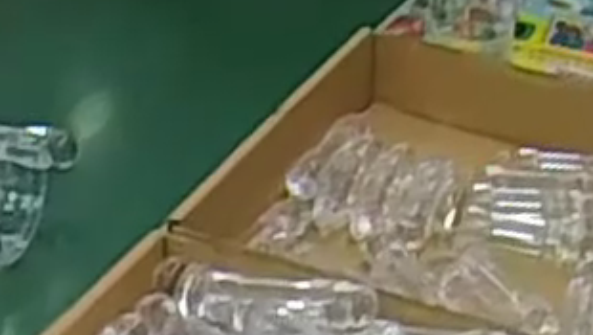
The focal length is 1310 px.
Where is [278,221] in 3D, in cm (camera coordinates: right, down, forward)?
(-1.0, 3.1, 77.4)

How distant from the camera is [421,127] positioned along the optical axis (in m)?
0.908

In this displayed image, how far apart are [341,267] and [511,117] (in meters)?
0.213

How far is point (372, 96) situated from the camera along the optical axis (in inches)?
36.42

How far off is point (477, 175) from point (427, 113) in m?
0.106

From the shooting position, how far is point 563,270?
732 mm

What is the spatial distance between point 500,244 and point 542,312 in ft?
0.244

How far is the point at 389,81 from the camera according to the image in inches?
36.55

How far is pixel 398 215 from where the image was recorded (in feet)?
2.540

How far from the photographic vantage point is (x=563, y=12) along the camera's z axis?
111.1 centimetres

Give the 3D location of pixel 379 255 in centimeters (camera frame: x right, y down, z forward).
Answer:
(4.8, 5.0, 75.0)

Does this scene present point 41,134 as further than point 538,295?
Yes

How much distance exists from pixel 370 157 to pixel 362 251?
3.60 inches

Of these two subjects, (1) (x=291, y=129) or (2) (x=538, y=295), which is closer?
(2) (x=538, y=295)

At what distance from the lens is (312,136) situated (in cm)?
83.9

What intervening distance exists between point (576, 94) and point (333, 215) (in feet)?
0.697

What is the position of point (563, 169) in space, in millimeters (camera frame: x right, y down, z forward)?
(172, 2, 836)

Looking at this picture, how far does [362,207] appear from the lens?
79.1 centimetres

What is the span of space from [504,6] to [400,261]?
314 mm

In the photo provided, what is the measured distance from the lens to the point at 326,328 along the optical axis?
24.95 inches
